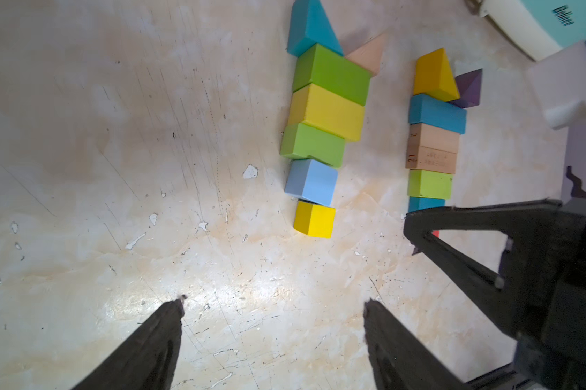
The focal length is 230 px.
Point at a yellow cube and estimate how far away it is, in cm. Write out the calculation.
Pixel: (313, 221)
Edge pixels: (295, 216), (333, 223)
Size in pixels = √((333 − 295)² + (223 − 216)²) = 39 px
Physical size ≈ 3.3 cm
Depth = focal length × physical size / size in pixels = 230 × 3.3 / 39 = 19.5 cm
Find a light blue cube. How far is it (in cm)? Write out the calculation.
Pixel: (311, 181)
Edge pixels: (289, 174), (334, 187)
Size in pixels = √((334 − 289)² + (187 − 174)²) = 47 px
Physical size ≈ 3.9 cm
Depth = focal length × physical size / size in pixels = 230 × 3.9 / 47 = 19.1 cm
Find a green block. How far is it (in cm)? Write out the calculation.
Pixel: (325, 69)
Edge pixels: (296, 65), (369, 80)
Size in pixels = √((369 − 296)² + (80 − 65)²) = 75 px
Physical size ≈ 6.6 cm
Depth = focal length × physical size / size in pixels = 230 × 6.6 / 75 = 20.2 cm
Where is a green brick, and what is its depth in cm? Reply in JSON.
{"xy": [429, 184], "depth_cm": 27.1}
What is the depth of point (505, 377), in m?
0.388
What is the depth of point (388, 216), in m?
0.268
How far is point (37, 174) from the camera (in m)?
0.140
